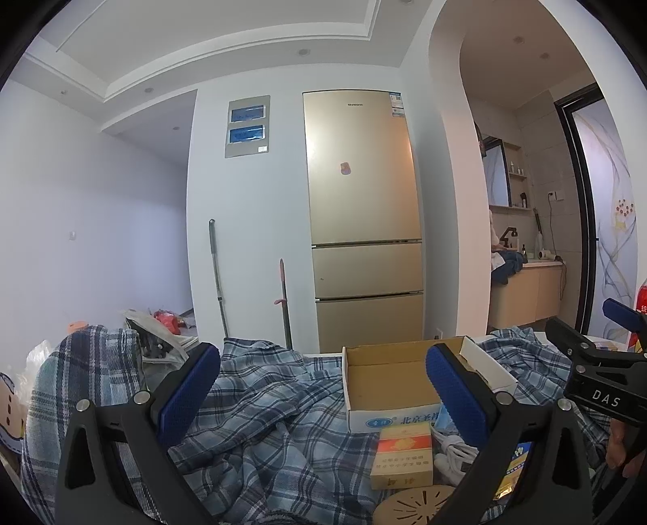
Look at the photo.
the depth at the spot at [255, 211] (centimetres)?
159 centimetres.
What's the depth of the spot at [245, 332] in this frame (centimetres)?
167 centimetres.
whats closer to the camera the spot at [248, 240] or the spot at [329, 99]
The spot at [329, 99].
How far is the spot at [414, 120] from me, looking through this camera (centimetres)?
148 centimetres.
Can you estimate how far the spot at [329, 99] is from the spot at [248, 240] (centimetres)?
102 centimetres.
